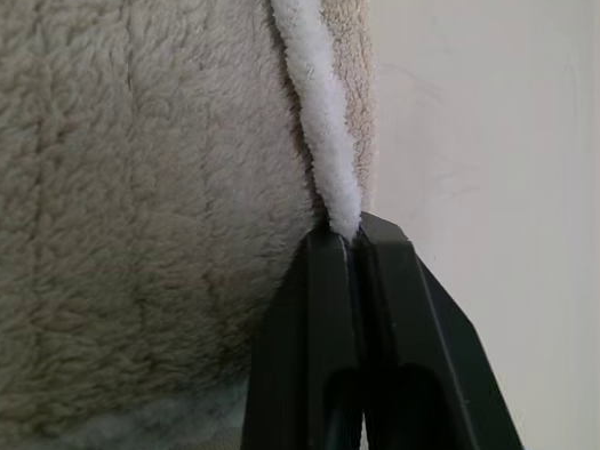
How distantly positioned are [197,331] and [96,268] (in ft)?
0.062

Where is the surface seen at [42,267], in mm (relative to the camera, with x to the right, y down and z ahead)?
(-35, 6, 61)

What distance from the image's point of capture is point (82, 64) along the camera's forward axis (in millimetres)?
62

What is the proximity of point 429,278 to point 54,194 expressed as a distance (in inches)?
2.25

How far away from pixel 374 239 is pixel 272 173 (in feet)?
0.070

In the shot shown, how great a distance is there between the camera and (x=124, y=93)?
0.065 meters

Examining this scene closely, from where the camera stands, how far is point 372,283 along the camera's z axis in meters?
0.068

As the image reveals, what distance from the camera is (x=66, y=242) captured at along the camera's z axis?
0.062 m

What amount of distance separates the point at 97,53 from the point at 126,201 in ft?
0.070

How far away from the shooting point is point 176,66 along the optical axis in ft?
0.226

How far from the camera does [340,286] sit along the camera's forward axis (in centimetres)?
6.9

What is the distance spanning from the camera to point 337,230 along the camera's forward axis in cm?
8.5

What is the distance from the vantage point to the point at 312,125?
82mm

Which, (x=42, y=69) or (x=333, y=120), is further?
(x=333, y=120)

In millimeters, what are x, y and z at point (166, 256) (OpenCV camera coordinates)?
(-21, 5, 70)

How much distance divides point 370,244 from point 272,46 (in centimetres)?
3.9

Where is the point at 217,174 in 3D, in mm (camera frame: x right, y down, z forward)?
(-13, -8, 74)

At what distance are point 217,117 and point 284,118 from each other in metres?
0.013

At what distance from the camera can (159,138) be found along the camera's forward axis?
0.068 m
